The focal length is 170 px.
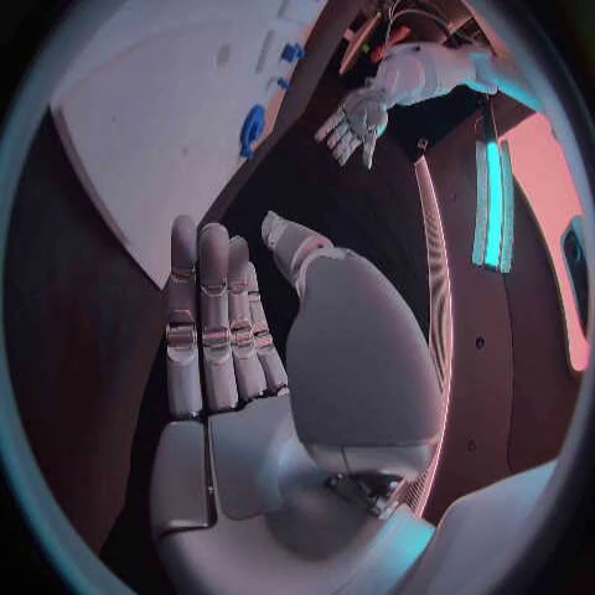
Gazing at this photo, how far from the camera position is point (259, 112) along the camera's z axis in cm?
19.9
